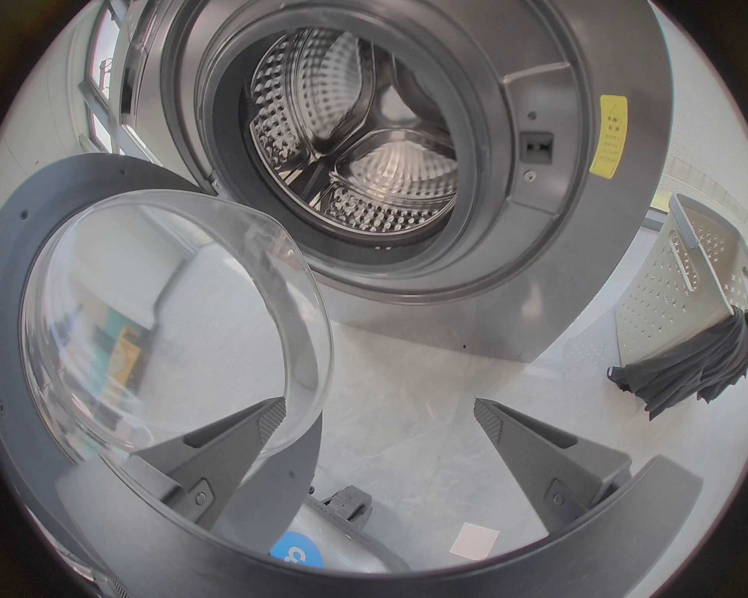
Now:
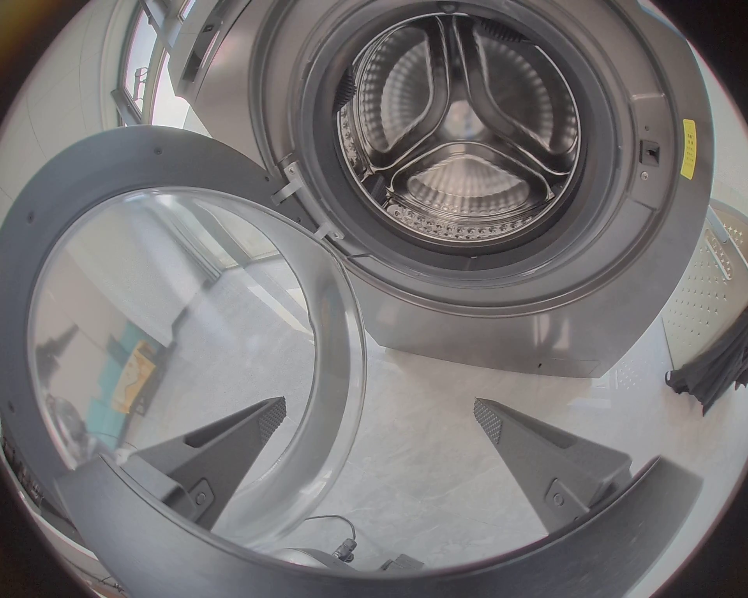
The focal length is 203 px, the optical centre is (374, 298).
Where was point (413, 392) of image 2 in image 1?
[359, 363]
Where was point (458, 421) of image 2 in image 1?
[394, 391]
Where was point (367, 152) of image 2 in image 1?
[310, 139]
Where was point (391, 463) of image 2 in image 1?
[338, 425]
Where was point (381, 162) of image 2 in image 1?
[324, 148]
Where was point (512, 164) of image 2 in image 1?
[447, 149]
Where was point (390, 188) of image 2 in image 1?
[335, 172]
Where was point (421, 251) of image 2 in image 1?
[337, 244]
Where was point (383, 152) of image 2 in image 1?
[324, 139]
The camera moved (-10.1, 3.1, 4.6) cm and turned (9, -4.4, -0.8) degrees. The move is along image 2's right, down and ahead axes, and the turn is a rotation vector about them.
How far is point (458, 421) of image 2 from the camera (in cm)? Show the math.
Match in image 1: (394, 391)
Lens distortion: too large to triangulate
Depth by eye ~ 37.3 cm
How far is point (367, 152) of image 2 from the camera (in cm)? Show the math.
Match in image 1: (310, 139)
Lens distortion: too large to triangulate
Depth by eye ~ 43.9 cm
